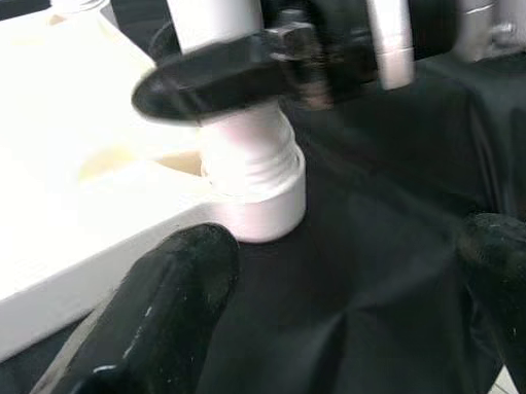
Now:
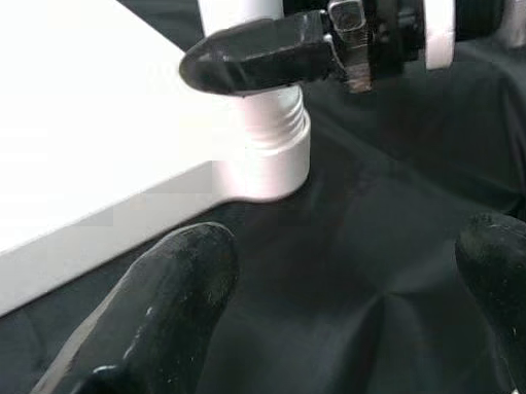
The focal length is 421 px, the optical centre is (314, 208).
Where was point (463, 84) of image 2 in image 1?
[432, 102]
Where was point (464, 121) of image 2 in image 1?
[432, 138]
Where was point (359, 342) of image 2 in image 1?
[324, 358]
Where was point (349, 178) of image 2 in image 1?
[319, 199]
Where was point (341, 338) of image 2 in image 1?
[306, 356]
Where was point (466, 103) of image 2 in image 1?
[434, 120]
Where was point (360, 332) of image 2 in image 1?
[325, 349]
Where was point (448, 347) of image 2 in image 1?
[410, 359]
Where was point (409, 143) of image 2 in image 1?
[378, 162]
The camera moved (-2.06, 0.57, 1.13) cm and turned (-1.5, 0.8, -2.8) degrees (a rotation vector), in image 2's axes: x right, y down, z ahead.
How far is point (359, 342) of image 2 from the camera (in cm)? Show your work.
Same point in image 1: (324, 358)
Lens distortion: small
Without the rotation = (324, 358) rotated by (1.5, -0.8, 2.8) degrees = (311, 346)
Shift in x = 311 - 359 = -48 px
Pixels from centre = 311 - 314 = -3 px
Depth = (focal length × move right - pixels from centre × move ahead) / shift = (421 × (-2.06) - (-3) × 1.13) / (-48) = (-867.26 - (-3.39)) / (-48) = -863.87 / (-48) = 18.0 cm
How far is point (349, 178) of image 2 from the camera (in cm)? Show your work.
Same point in image 1: (319, 199)
Lens distortion: small
Without the rotation = (319, 199) rotated by (1.5, -0.8, 2.8) degrees = (314, 188)
Shift in x = 314 - 349 = -35 px
Pixels from centre = 314 - 314 = 0 px
Depth = (focal length × move right - pixels from centre × move ahead) / shift = (421 × (-2.06) - 0 × 1.13) / (-35) = (-867.26 - 0) / (-35) = -867.26 / (-35) = 24.8 cm
